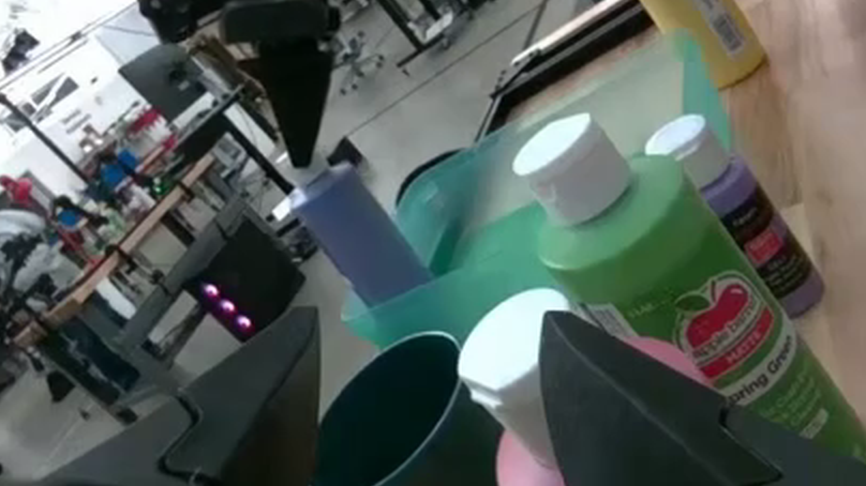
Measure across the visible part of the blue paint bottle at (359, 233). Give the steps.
Actual size ≈ 4.8 cm
Opposite edges: (331, 262), (382, 210)
Apparent size = sqrt((382 - 331)^2 + (262 - 210)^2) = 73 px
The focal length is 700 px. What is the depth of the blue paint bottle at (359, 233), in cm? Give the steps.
Distance = focal length * actual size / apparent size = 700 * 4.8 / 73 = 46.0 cm
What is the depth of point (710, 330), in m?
0.195
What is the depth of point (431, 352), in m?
0.294
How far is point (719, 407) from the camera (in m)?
0.073
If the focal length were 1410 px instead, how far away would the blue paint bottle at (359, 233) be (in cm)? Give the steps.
Distance = focal length * actual size / apparent size = 1410 * 4.8 / 73 = 92.7 cm
